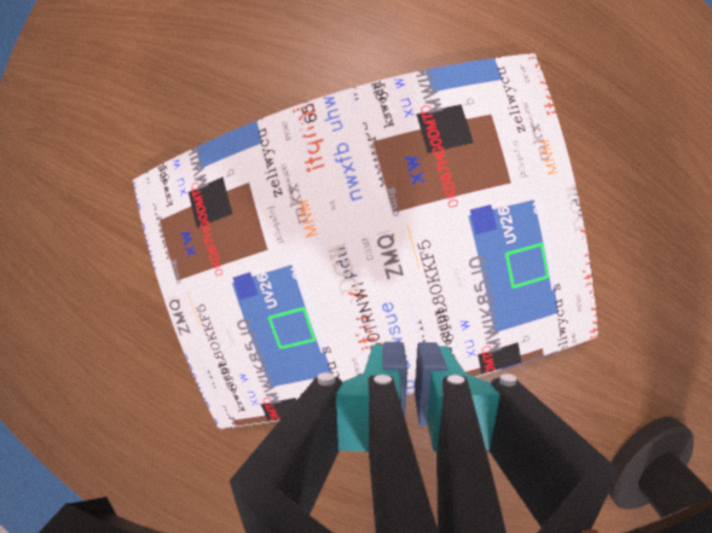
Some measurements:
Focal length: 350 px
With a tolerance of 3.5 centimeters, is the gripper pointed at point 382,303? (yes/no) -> yes
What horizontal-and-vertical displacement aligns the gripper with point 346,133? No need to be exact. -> The horizontal and vertical correction to target point 346,133 is 3 centimeters to the left and 10 centimeters up.
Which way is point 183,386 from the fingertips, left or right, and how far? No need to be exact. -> To be in line with point 183,386, the fingertips should slide 15 centimeters to the left.
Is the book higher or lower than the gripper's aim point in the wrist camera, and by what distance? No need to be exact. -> In the wrist camera image, the vertical offset of the book from the gripper's pointing line is 4 centimeters up.
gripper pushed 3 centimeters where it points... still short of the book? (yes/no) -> yes
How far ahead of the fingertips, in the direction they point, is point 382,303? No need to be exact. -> The along-axis distance from the fingertips to point 382,303 works out to 6 centimeters.
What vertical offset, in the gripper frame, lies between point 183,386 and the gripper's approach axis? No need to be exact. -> In the gripper's own frame, point 183,386's up/down displacement from the approach line is 6 centimeters down.
